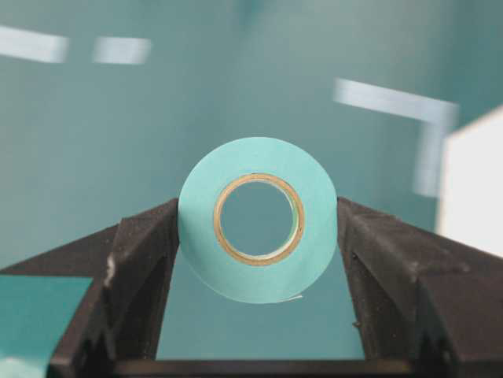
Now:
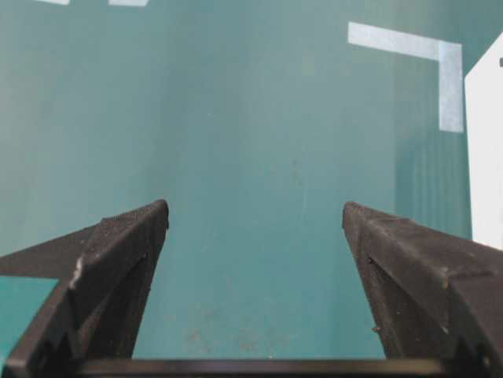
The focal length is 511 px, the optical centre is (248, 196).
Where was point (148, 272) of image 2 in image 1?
on the gripper
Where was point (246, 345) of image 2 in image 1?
out of view
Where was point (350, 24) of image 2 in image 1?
[340, 81]
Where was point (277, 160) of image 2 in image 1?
[259, 229]
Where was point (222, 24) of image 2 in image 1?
[210, 83]
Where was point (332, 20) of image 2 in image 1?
[321, 76]
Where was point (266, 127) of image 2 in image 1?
[250, 196]
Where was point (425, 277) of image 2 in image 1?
on the gripper
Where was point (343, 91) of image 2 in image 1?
[328, 156]
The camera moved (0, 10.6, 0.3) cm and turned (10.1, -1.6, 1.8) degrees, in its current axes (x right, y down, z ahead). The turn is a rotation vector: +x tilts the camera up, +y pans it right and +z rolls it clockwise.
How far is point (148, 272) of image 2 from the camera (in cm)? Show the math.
Same point in image 1: it moves with the camera, so can't triangulate
Depth ≈ 13.6 cm
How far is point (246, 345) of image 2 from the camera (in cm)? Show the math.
Same point in image 1: out of view, so can't triangulate
Depth ≈ 29.7 cm
